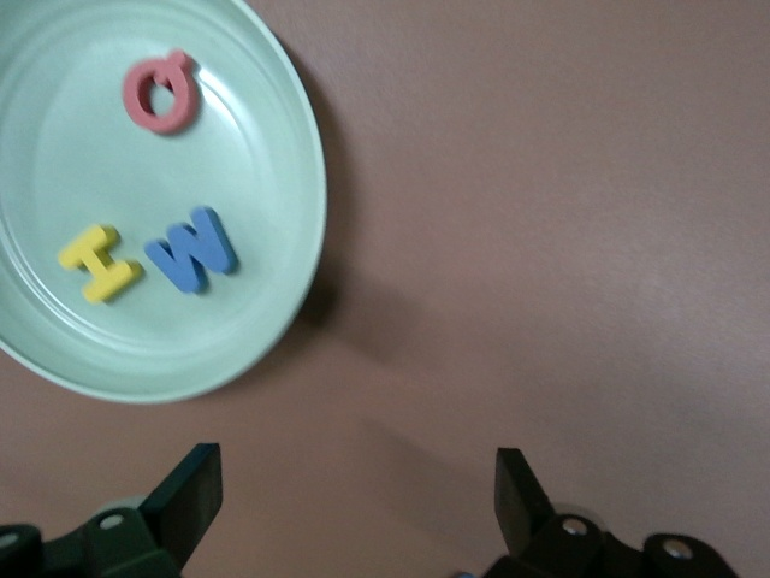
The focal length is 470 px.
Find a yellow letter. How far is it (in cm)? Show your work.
Location: (101, 261)
Opposite edges: (79, 235), (120, 290)
Size in pixels = √((120 - 79)² + (290 - 235)²) = 69 px
True size ≈ 3.3 cm
Depth = focal length · true size / size in pixels = 470 · 3.3 / 69 = 22.5 cm
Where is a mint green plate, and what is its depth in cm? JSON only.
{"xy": [289, 146], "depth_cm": 20.8}
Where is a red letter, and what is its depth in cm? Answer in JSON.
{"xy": [160, 94], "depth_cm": 21.3}
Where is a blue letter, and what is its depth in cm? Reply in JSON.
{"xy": [191, 248], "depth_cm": 21.8}
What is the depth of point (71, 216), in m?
0.231
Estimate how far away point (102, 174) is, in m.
0.225
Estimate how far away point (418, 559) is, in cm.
25.6
